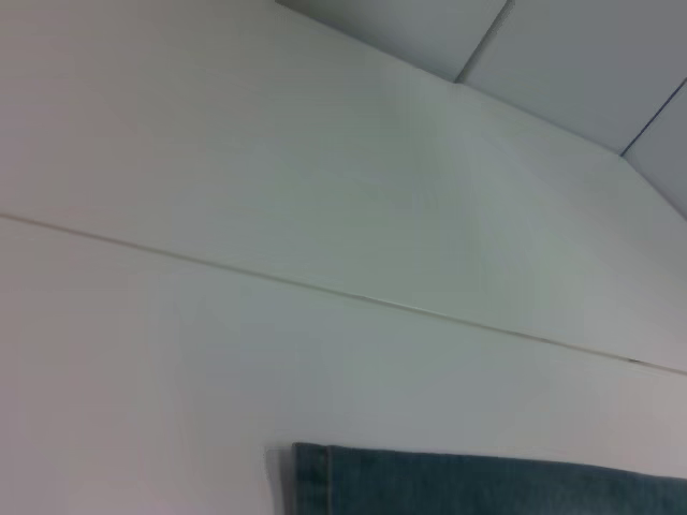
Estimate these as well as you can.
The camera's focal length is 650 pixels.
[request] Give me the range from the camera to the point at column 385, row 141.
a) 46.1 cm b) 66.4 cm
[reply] b
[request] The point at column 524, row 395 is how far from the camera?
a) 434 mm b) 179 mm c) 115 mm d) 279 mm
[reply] a
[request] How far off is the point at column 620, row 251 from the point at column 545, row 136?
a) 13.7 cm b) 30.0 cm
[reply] b
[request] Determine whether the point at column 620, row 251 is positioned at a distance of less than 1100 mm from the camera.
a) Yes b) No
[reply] a
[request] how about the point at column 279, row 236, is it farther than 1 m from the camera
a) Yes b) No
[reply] b
